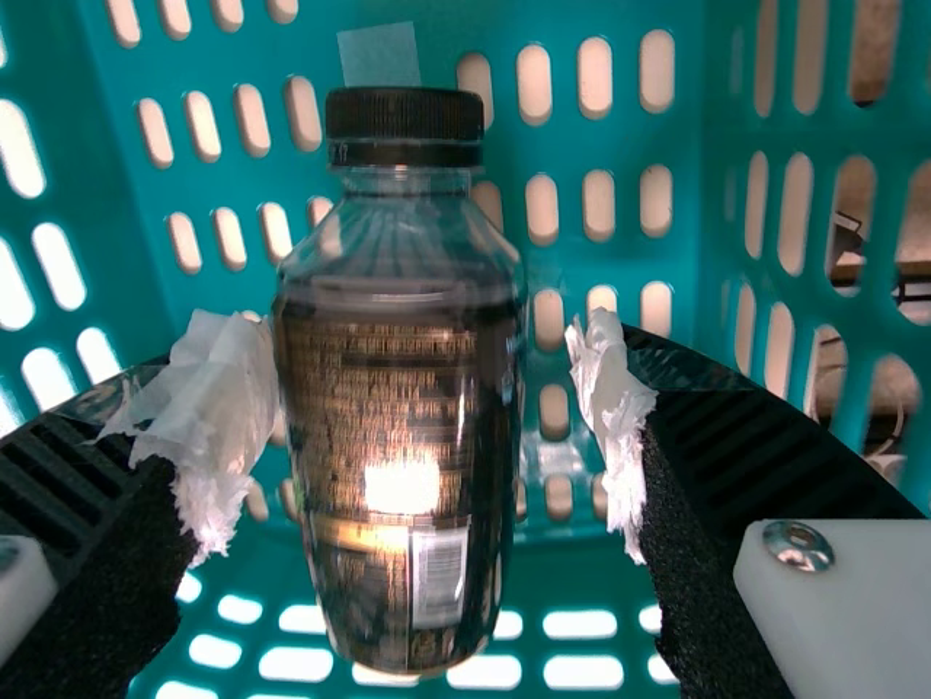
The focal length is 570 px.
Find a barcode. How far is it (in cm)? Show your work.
Position in the image: (441, 552)
Edges: (414, 577), (465, 578)
Apparent size = √((465 - 414)² + (578 - 577)²) = 51 px
Real size ≈ 1.4 cm
Distance = focal length · real size / apparent size = 570 · 1.4 / 51 = 15.6 cm
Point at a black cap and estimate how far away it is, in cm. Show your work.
Position in the image: (418, 127)
Edges: (326, 125), (483, 128)
Apparent size = √((483 - 326)² + (128 - 125)²) = 157 px
Real size ≈ 3.8 cm
Distance = focal length · real size / apparent size = 570 · 3.8 / 157 = 13.8 cm
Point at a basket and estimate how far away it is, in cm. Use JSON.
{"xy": [671, 141], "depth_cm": 17.6}
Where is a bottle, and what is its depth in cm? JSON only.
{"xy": [402, 297], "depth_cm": 13.1}
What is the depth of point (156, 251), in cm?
20.6
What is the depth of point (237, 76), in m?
0.182
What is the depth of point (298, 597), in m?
0.227
